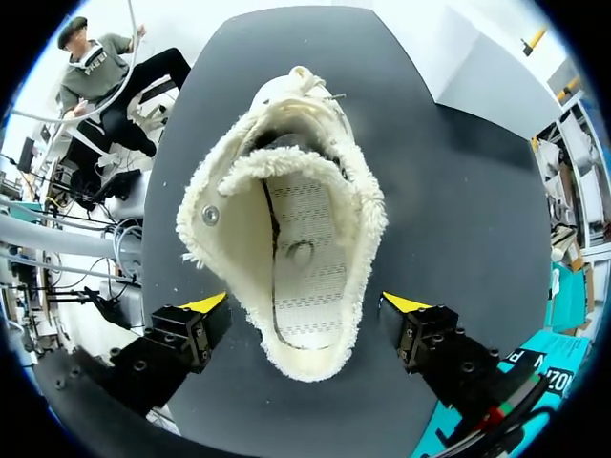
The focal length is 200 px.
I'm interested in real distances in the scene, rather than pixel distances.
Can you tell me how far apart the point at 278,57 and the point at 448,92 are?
0.810 feet

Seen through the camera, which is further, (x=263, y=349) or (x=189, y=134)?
(x=189, y=134)

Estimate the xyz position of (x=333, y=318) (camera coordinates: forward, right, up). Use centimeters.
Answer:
(15.3, 2.2, -7.5)

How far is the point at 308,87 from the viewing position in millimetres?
128

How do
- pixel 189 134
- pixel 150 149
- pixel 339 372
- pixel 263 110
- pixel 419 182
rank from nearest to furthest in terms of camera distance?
pixel 263 110, pixel 339 372, pixel 419 182, pixel 189 134, pixel 150 149

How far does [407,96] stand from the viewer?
7.85 inches

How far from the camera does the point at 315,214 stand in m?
0.172

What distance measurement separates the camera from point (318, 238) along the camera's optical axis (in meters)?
0.167

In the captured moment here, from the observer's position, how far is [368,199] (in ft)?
0.250

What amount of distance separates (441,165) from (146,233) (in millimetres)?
356

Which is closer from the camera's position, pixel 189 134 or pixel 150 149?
pixel 189 134

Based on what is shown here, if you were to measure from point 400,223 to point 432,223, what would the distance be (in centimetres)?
3.9

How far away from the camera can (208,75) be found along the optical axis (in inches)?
8.79

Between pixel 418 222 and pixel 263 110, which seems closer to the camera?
pixel 263 110

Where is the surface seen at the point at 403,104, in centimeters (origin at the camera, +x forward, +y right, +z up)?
(19.7, 12.2, 15.5)

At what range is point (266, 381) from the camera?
0.511 ft

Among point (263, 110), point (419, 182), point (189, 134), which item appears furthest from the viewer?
point (189, 134)

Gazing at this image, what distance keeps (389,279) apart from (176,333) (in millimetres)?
168

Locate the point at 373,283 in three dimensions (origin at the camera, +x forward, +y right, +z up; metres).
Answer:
(0.169, 0.060, -0.051)

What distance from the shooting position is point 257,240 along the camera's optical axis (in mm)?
137

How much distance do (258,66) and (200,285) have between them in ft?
0.983

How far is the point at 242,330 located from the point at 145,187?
874 millimetres

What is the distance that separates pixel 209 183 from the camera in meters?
0.089
